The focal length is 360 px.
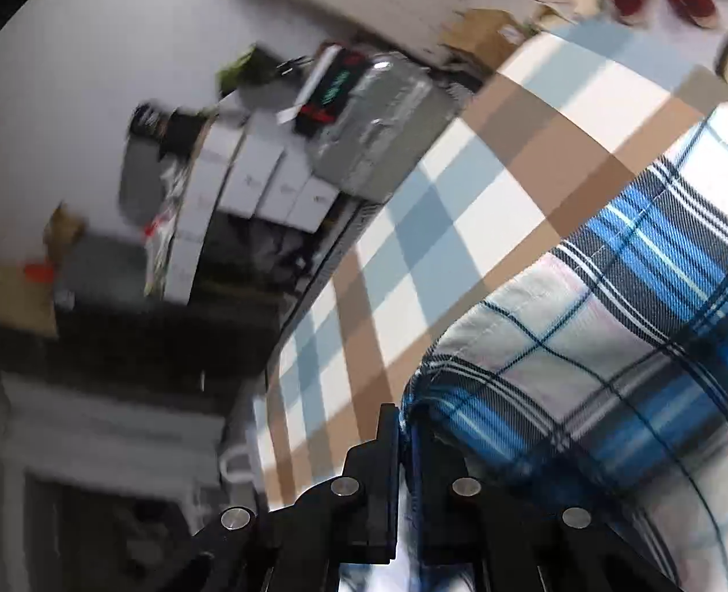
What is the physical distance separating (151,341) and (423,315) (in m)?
1.899

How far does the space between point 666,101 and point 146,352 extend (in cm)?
222.1

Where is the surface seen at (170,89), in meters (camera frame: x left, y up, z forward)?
(0.878, 0.919, 1.204)

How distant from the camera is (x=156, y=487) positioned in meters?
2.269

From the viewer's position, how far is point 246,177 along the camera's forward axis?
1.210 metres

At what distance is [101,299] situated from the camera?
139.9cm

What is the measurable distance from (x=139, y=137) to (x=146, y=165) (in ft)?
1.323

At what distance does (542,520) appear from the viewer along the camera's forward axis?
0.059 meters

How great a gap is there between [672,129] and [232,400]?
8.823 feet

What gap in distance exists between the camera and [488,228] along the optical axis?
8.59 inches

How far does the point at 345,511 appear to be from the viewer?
72 mm

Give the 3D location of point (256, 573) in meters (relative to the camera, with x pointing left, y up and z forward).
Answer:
(0.024, -0.056, 0.054)

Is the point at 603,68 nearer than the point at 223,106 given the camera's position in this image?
Yes

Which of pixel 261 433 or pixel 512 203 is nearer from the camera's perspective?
pixel 512 203

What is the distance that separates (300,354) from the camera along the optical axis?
1.381 feet

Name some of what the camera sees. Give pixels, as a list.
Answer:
- plaid cloth (653, 338)

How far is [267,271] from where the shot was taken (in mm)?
1635

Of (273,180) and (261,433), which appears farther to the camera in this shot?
(273,180)
